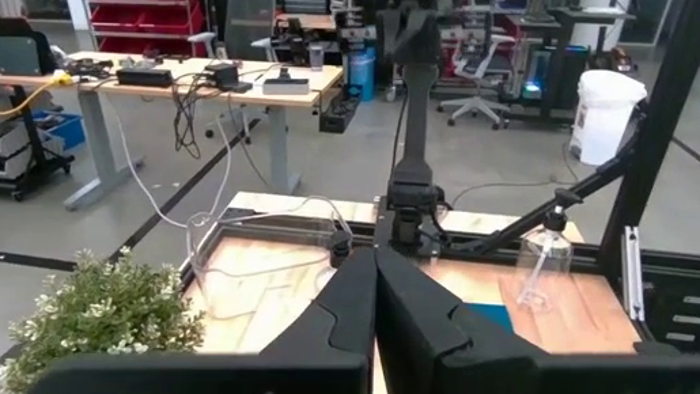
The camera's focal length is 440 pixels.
> What depth would a depth sensor at the camera report for the point at 12,188? Reply in plain English.
As far as I can tell, the point at 12,188 is 2.58 meters from the camera.
> What depth would a depth sensor at the camera report for the point at 263,147? Reply in plain English.
As far as I can tell, the point at 263,147 is 3.41 meters from the camera.
> What depth would a depth sensor at the camera report for the point at 640,46? Reply in plain English.
As far as I can tell, the point at 640,46 is 4.12 meters from the camera.
> What depth would a depth sensor at the camera report for the point at 431,291? Reply in plain English.
As far as I can tell, the point at 431,291 is 0.08 meters from the camera.
> What depth would a depth sensor at the camera report for the point at 121,159? Reply in plain English.
As far as I can tell, the point at 121,159 is 3.09 meters from the camera.
